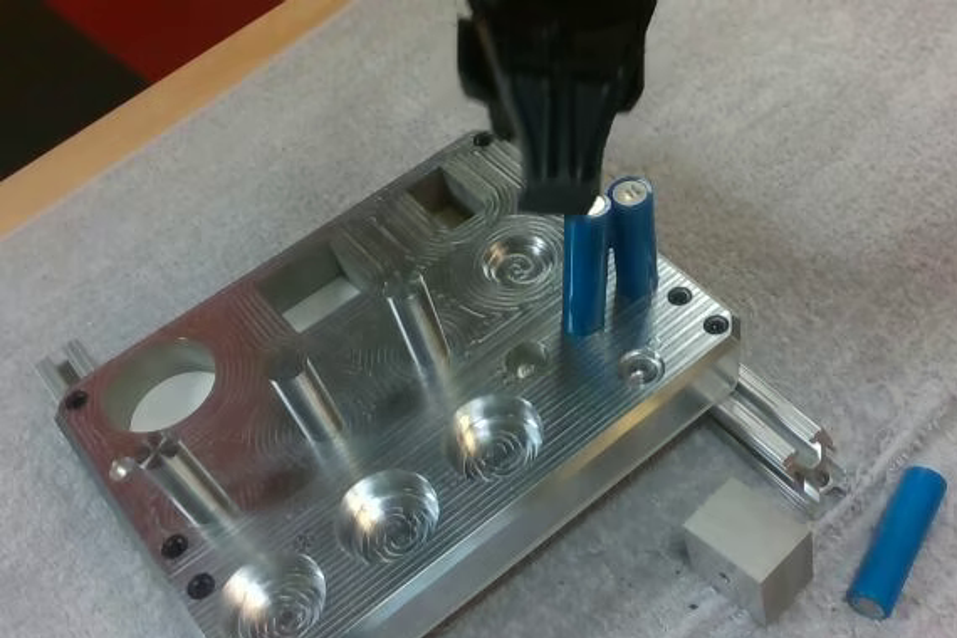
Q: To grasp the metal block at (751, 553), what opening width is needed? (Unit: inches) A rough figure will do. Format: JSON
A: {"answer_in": 2}
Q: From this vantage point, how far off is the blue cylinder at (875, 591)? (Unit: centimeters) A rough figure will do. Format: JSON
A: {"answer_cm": 40}
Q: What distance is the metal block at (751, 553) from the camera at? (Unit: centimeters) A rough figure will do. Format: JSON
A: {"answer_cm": 38}
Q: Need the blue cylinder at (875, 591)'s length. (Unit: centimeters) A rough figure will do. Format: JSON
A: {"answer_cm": 7}
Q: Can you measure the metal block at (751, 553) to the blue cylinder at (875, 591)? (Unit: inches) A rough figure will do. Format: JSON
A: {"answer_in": 2}
